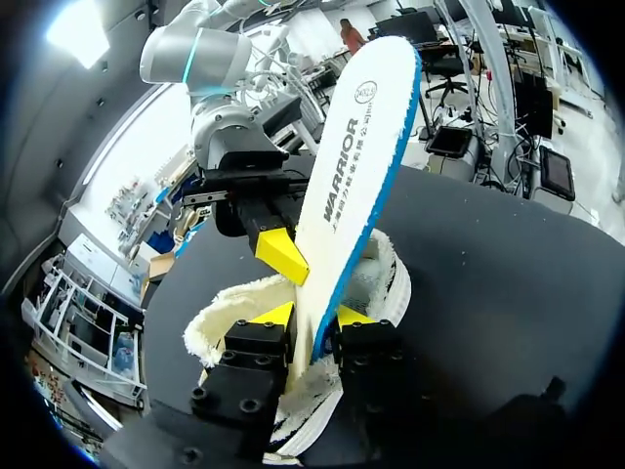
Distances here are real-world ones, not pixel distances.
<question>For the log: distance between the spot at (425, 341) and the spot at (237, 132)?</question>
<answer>~27 cm</answer>
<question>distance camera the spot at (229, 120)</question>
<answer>The camera is 21 cm from the spot at (229, 120).</answer>
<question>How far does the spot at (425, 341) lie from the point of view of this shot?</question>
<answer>Depth: 13 cm.</answer>
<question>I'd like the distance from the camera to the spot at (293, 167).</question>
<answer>It's roughly 43 cm from the lens.</answer>
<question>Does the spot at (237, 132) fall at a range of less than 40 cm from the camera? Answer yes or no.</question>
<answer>Yes</answer>
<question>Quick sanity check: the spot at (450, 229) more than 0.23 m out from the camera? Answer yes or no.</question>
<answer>No</answer>
